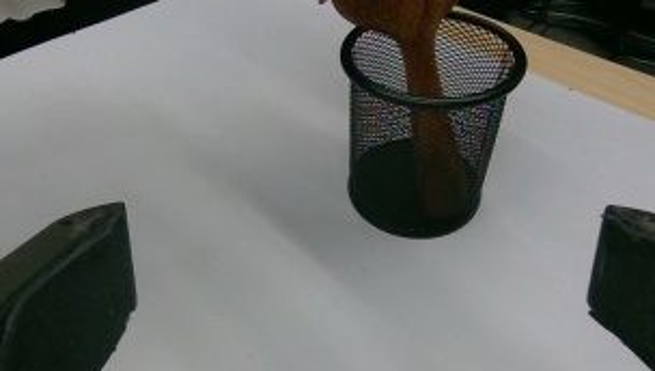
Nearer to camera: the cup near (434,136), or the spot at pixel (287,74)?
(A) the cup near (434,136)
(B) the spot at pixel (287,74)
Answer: A
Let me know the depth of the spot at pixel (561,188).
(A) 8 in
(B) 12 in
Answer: B
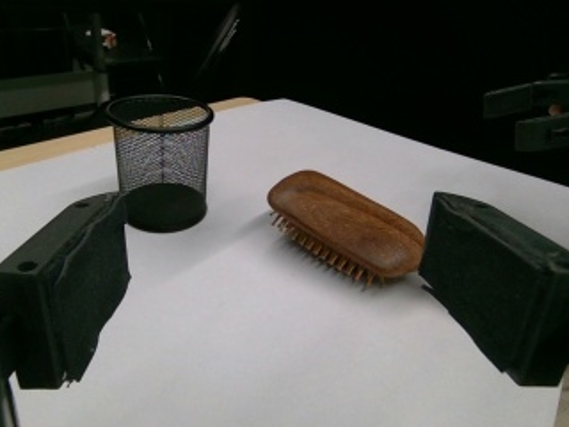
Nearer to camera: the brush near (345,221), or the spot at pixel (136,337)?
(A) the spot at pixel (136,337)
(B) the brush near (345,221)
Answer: A
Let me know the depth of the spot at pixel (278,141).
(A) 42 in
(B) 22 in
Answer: B
